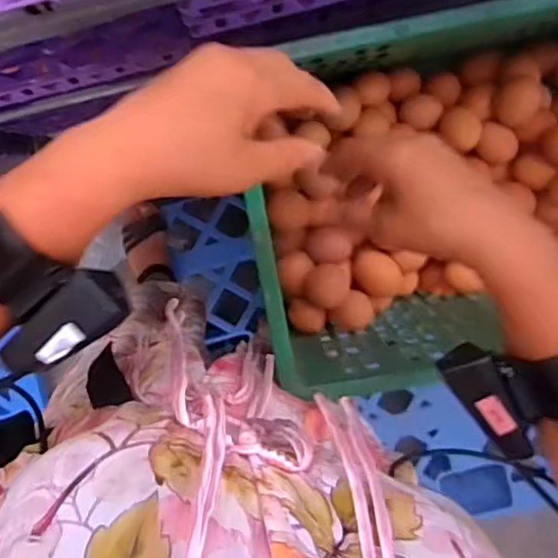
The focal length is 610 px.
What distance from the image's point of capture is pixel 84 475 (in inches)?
9.98

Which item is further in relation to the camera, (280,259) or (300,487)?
(280,259)

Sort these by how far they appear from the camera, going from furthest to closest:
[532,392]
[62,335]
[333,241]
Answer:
1. [333,241]
2. [532,392]
3. [62,335]

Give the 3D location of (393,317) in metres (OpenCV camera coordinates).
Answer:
(0.122, 0.038, 0.697)

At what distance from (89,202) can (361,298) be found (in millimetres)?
412

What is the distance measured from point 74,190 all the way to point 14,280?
56mm

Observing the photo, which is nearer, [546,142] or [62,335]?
[62,335]

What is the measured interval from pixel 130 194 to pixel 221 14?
8.95 inches

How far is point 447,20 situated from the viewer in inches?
19.97

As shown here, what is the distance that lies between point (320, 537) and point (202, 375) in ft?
0.750

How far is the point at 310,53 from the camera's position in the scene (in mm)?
499

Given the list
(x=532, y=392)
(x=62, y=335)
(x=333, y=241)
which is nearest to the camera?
(x=62, y=335)

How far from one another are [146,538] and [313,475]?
0.108 meters

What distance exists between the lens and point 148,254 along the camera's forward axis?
1241mm

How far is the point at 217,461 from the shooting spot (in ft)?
0.908

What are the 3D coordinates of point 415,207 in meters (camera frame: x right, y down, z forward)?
(0.085, -0.048, 0.395)

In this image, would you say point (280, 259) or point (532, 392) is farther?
point (280, 259)

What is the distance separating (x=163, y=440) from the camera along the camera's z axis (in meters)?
0.290

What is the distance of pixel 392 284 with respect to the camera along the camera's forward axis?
67.6cm

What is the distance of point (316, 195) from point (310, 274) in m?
0.087

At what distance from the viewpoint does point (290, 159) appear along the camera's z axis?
33.4cm

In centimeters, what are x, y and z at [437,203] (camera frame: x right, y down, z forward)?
(9.6, -5.0, 38.8)

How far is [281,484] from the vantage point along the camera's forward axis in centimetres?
29.8
